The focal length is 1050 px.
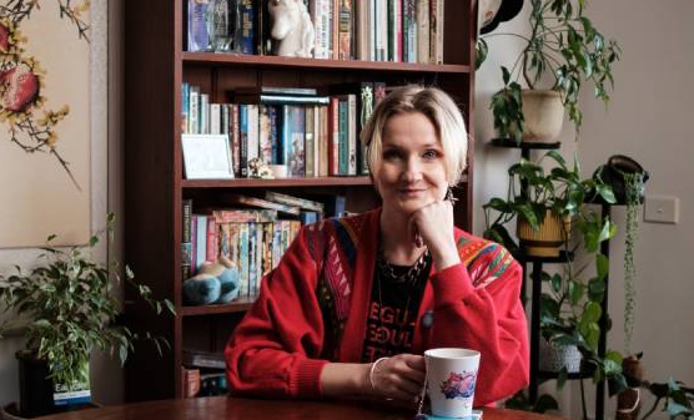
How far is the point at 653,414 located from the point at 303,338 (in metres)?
2.10

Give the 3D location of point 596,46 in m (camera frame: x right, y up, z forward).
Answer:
(0.86, 0.56, 3.61)

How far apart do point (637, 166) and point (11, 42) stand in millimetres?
2053

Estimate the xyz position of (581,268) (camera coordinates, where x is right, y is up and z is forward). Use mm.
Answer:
(870, -218, 3925)

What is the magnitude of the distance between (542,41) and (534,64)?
15cm

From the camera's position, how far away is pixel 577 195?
11.3ft

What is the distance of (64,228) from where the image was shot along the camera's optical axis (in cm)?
301

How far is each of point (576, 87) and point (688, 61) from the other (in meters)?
0.39

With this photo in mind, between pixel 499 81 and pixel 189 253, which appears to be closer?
pixel 189 253

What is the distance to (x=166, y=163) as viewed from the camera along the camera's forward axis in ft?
9.49

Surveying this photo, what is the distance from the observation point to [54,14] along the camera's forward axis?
9.70 ft

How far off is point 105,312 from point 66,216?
0.35m

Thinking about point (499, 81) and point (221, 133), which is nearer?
point (221, 133)

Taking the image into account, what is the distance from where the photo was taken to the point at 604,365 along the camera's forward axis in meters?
3.34

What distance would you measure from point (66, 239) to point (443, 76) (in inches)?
52.1

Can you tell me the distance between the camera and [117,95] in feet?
10.2

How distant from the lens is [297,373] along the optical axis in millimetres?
1802

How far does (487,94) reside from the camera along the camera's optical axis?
380 cm

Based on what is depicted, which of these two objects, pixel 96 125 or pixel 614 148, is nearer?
pixel 96 125

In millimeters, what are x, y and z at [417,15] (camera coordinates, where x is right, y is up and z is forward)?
(229, 632, 3400)

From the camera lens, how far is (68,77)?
2990 millimetres
